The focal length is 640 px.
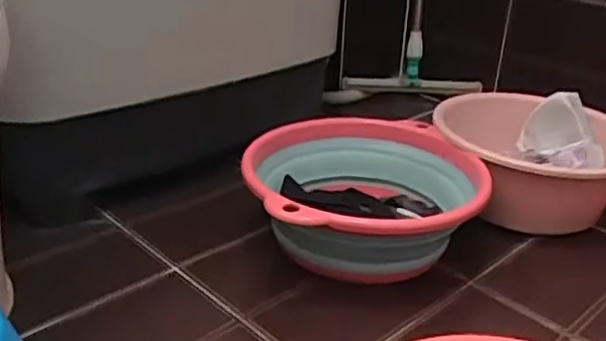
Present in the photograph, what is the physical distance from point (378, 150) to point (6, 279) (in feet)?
1.972

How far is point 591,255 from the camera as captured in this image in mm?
1003

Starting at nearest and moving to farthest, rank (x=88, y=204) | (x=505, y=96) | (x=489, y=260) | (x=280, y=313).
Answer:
(x=280, y=313)
(x=489, y=260)
(x=88, y=204)
(x=505, y=96)

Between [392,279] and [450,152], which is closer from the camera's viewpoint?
[392,279]

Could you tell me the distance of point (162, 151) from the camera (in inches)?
41.10

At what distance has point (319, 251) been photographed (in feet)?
2.794

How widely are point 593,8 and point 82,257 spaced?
45.26 inches

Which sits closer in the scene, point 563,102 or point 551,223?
point 551,223

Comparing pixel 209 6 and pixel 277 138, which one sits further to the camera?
pixel 209 6

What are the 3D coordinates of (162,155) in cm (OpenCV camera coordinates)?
(-23.0, -2.4, 104.9)

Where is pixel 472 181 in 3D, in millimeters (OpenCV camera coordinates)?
(261, 17, 978)

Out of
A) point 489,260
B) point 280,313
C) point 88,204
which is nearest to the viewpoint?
point 280,313

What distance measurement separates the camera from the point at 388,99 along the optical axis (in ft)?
5.024

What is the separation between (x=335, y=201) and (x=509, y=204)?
0.274m

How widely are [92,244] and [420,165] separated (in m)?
0.531

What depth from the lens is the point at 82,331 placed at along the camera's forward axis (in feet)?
2.665

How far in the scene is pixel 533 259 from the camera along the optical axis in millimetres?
980

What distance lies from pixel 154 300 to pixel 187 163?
0.300 m

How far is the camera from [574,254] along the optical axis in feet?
3.286

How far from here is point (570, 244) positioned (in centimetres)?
101.4

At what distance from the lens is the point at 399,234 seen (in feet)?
2.611

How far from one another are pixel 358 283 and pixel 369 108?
692 mm

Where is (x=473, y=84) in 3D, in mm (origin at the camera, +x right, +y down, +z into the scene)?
(415, -211, 1550)
